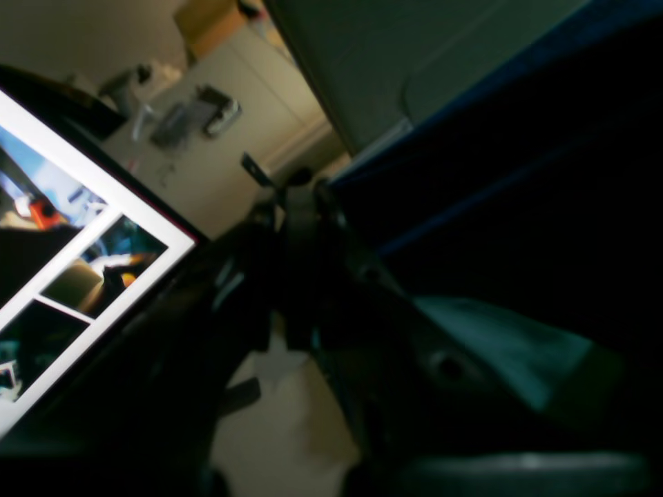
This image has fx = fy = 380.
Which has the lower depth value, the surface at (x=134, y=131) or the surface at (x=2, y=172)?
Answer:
the surface at (x=2, y=172)
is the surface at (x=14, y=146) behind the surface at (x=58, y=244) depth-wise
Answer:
no
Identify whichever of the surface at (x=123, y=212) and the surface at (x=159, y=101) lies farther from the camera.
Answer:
the surface at (x=159, y=101)
